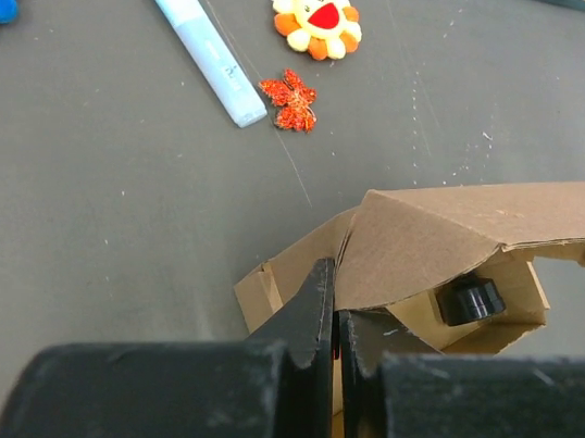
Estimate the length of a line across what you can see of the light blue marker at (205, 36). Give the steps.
True span ≈ 2.1 cm
Opposite edges: (187, 48), (215, 30)
Span in the image = √((215 - 187)² + (48 - 30)²) = 33 px
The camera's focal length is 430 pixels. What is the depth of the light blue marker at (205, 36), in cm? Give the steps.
Depth = focal length · true span / span in the image = 430 · 2.1 / 33 = 27.4 cm
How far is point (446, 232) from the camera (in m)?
0.10
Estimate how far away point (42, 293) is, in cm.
19.8
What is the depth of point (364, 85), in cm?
33.6
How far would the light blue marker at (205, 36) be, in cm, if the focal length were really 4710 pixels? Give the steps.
Depth = focal length · true span / span in the image = 4710 · 2.1 / 33 = 299.7 cm
